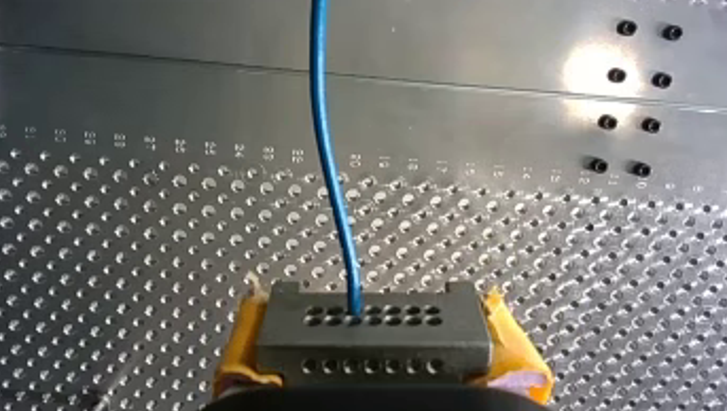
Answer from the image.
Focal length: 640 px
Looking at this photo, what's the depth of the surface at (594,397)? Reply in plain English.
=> It's roughly 49.4 cm from the lens.
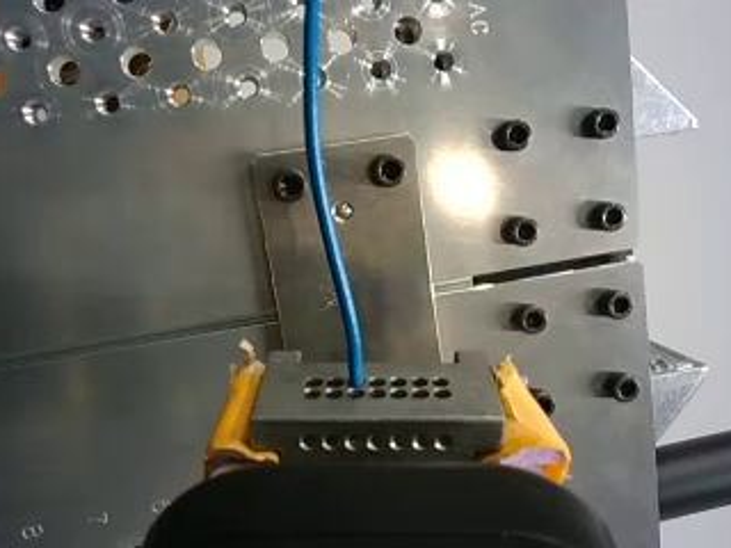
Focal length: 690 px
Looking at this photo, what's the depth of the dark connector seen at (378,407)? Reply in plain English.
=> It's roughly 11.2 cm from the lens.
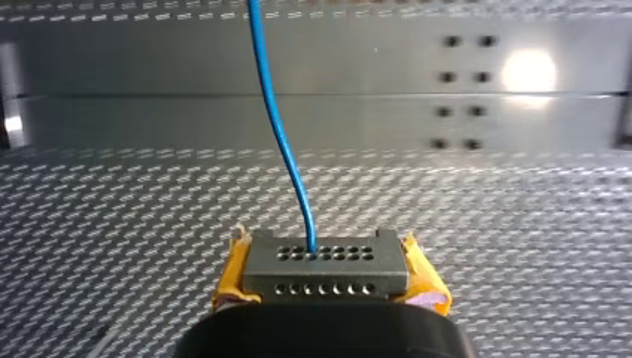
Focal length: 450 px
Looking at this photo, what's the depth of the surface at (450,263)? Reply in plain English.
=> It's roughly 45.8 cm from the lens.
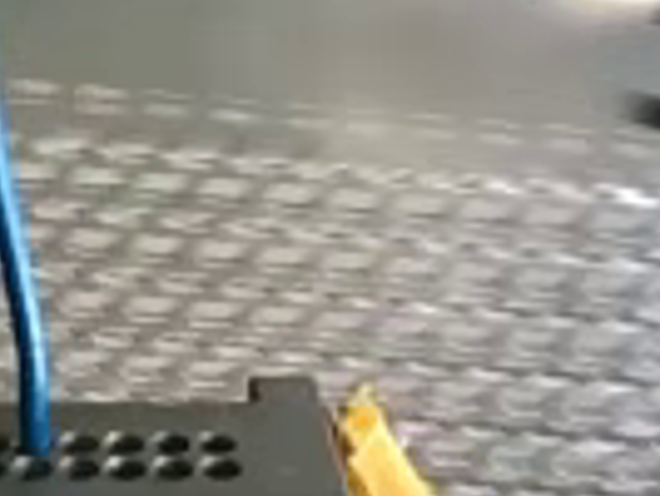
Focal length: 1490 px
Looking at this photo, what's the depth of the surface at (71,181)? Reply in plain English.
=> It's roughly 44.9 cm from the lens.
